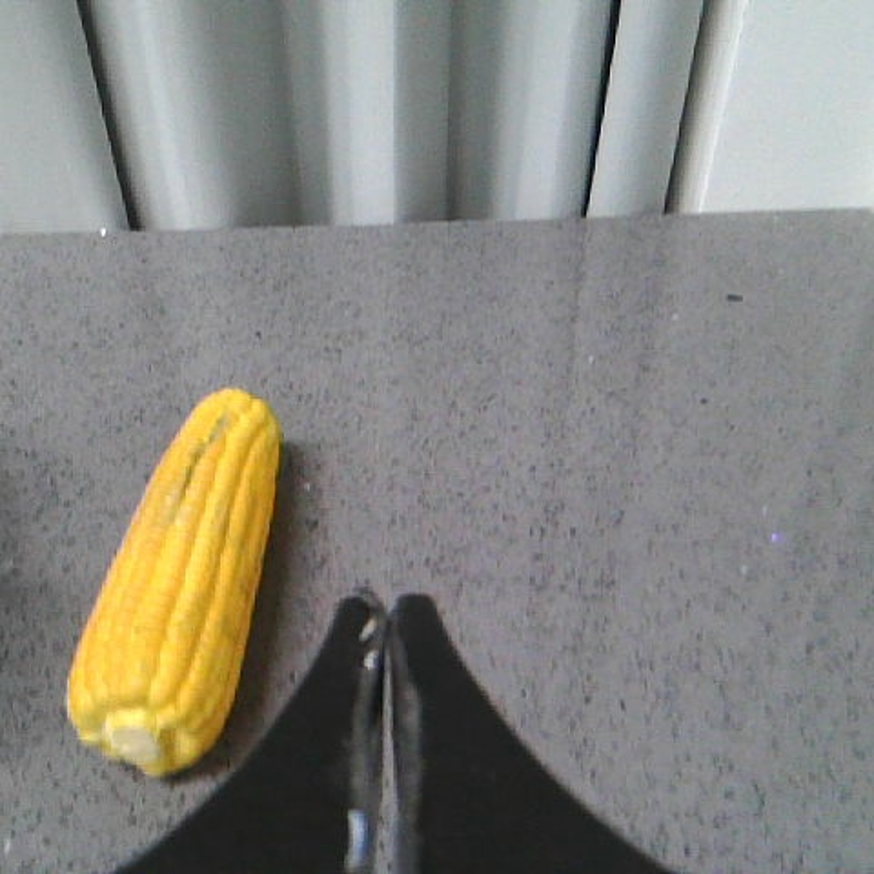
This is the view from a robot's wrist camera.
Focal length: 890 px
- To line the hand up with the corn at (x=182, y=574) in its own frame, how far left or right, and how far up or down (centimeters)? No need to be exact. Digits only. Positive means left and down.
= [+6, +7]
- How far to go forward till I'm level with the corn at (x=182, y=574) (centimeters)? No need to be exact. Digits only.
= 15
